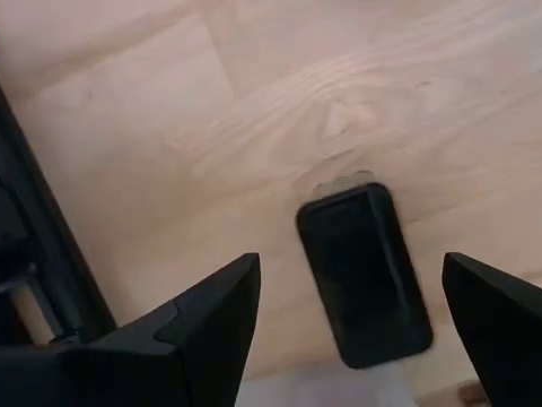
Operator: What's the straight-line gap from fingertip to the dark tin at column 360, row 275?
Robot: 0.5 centimetres, roughly.
